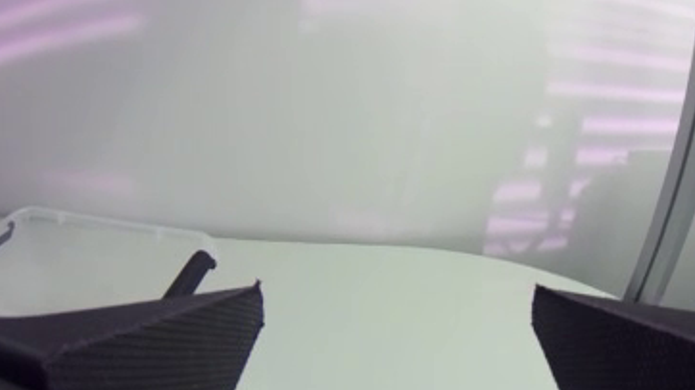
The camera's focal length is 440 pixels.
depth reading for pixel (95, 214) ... 0.77 m.
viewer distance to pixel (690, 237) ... 0.88 m.
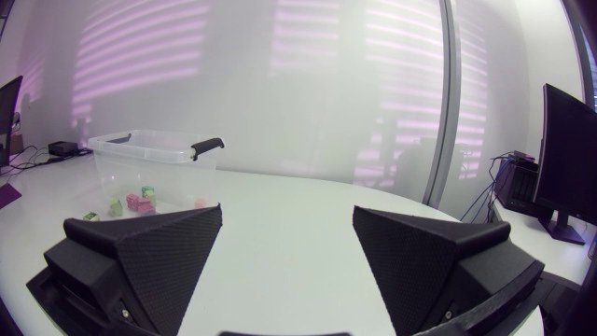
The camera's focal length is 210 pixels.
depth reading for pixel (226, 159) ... 0.81 m.
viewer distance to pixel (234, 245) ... 0.36 m.
